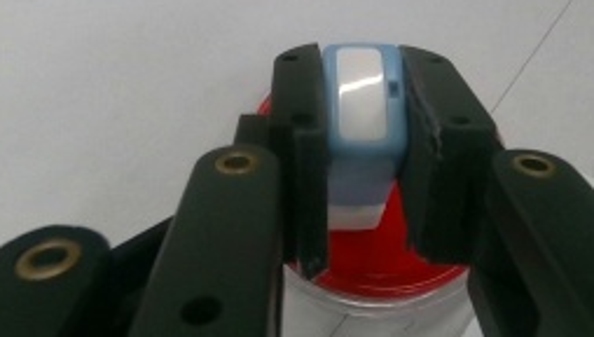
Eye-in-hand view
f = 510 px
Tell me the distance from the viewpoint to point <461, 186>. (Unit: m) 0.086m
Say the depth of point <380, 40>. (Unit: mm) 176mm
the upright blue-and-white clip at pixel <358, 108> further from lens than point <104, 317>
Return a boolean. True
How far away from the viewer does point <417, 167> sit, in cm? 9.3cm
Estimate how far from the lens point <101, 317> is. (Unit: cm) 6.3cm
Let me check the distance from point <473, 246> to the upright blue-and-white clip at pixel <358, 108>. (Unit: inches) 1.3in
